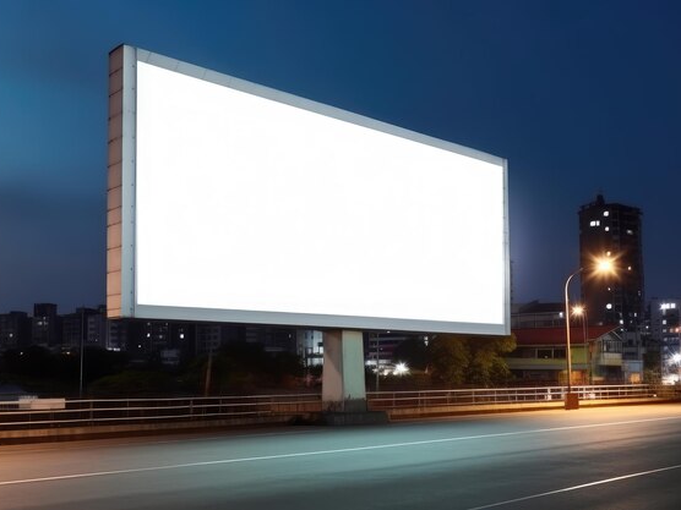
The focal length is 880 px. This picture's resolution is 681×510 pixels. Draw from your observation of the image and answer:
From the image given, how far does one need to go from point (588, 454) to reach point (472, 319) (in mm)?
14472

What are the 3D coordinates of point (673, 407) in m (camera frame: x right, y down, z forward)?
(16.52, 7.61, 43.47)

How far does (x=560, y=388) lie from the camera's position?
1833 inches

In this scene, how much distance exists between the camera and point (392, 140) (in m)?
29.7

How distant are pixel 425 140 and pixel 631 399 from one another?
25554mm

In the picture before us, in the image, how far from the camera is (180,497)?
12.5m

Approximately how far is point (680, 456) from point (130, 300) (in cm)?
1312

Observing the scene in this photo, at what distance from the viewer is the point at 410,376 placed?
73.0 meters

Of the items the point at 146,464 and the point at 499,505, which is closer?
the point at 499,505

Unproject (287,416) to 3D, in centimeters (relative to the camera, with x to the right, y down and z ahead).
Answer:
(-180, 547, 2970)

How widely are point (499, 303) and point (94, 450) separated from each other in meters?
18.4

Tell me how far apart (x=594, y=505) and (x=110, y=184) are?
49.9 feet

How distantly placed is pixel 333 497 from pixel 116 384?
5214cm

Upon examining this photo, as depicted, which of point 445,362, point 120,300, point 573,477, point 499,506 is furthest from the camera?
point 445,362

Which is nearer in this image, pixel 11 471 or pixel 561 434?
pixel 11 471

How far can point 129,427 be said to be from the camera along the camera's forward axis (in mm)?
25222

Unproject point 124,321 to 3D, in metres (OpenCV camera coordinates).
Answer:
(-5.55, 1.70, 22.55)

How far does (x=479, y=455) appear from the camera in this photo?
1833cm

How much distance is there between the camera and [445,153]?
3179 centimetres

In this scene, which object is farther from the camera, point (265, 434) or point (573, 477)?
point (265, 434)

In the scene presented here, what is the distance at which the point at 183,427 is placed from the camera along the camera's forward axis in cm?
2626

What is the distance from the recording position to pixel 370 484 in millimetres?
13701

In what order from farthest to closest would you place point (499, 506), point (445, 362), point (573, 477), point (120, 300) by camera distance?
point (445, 362)
point (120, 300)
point (573, 477)
point (499, 506)
